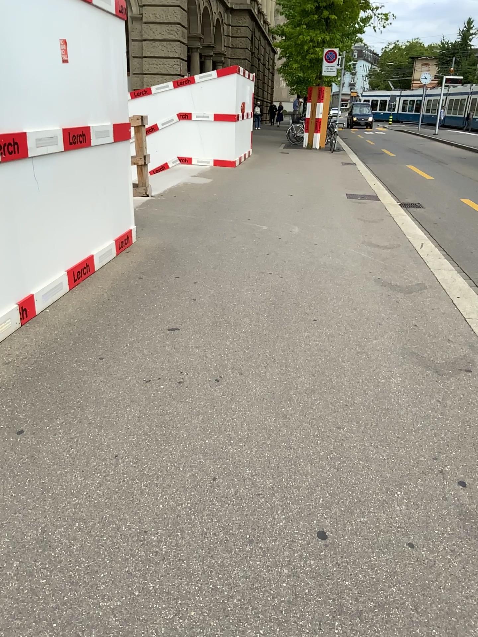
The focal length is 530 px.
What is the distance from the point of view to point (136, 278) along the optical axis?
4.22 metres

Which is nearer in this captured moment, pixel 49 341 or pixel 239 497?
pixel 239 497

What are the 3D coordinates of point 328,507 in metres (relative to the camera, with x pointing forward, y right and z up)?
(1.95, 0.33, -0.70)

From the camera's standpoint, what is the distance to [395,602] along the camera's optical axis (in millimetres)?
1590

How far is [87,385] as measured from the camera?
2.64 metres

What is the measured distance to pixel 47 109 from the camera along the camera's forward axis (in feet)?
11.1

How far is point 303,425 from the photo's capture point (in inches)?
96.2

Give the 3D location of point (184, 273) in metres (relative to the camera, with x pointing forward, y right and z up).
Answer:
(4.40, -0.46, 0.36)

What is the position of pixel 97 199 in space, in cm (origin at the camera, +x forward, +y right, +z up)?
(435, -117, 96)

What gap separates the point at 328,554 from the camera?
174cm

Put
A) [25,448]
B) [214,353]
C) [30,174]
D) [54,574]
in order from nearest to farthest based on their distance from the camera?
[54,574] → [25,448] → [214,353] → [30,174]

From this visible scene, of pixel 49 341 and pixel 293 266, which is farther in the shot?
pixel 293 266

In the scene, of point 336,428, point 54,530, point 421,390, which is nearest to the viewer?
point 54,530

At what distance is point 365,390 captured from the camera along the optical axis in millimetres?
2771

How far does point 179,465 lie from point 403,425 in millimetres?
1075

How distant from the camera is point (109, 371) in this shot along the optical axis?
9.15 ft

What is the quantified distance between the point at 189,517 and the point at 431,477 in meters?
0.99

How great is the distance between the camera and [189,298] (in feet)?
12.7

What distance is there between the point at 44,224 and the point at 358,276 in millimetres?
2567

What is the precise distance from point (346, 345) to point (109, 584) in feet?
6.79

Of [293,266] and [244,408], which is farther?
[293,266]

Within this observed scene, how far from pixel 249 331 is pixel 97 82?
95.7 inches

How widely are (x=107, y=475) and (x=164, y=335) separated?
1294 mm
